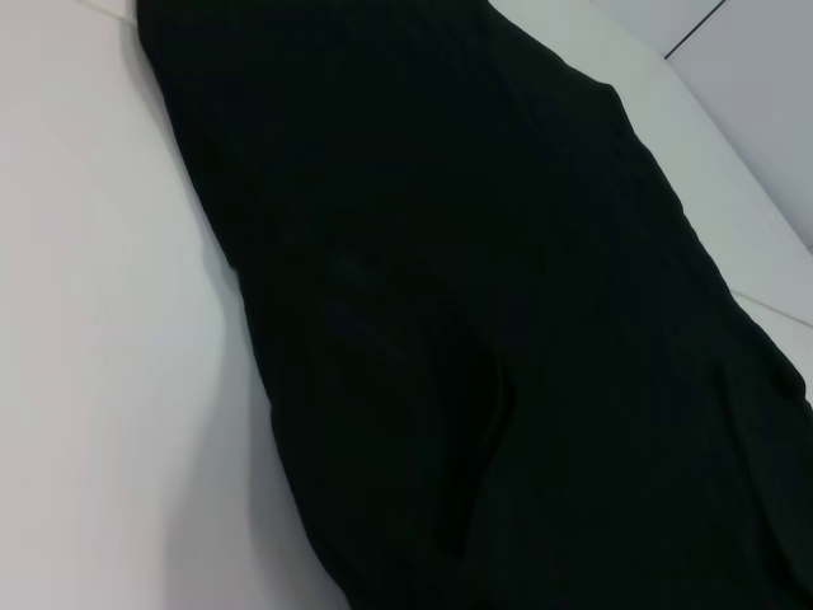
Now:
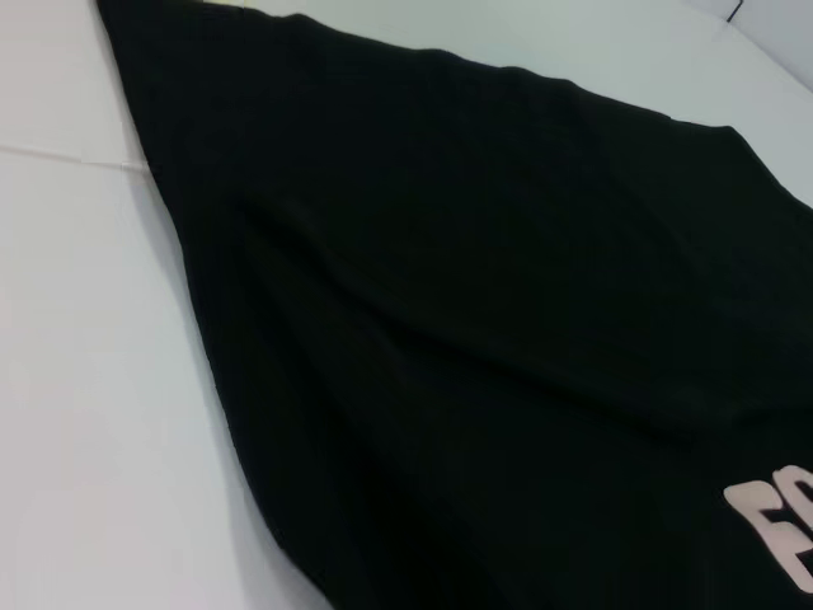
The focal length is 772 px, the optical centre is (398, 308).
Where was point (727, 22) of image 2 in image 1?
[664, 59]
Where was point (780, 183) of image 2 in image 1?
[680, 195]
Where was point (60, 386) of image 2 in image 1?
[139, 184]
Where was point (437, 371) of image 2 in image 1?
[404, 251]
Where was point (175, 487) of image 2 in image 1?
[219, 272]
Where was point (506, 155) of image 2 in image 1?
[471, 113]
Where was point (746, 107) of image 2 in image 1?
[665, 130]
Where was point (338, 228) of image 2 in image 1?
[340, 130]
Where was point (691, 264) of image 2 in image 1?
[599, 234]
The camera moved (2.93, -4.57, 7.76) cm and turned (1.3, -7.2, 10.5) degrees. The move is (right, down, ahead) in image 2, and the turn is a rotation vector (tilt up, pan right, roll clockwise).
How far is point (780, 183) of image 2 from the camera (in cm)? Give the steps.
Same point in image 1: (680, 195)
Lens distortion: small
Corrected for the turn = (680, 195) rotated by (-1.3, 7.2, -10.5) degrees = (768, 146)
Disparity in y = 146 − 183 = -37 px
Pixels from centre = 146 − 308 = -162 px
Depth = (focal length × move down − pixels from centre × move ahead) / disparity = (772 × (-4.57) − (-162) × 7.76) / (-37) = (-3528.04 − (-1257.12)) / (-37) = -2270.92 / (-37) = 61.4 cm
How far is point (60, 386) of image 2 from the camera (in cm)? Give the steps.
Same point in image 1: (139, 184)
Lens distortion: small
Corrected for the turn = (139, 184) rotated by (-1.3, 7.2, -10.5) degrees = (227, 245)
Disparity in x = 227 − 60 = 167 px
Pixels from centre = 227 − 398 = -171 px
Depth = (focal length × move right − pixels from centre × move ahead) / disparity = (772 × 2.93 − (-171) × 7.76) / 167 = (2261.96 − (-1326.96)) / 167 = 3588.92 / 167 = 21.5 cm
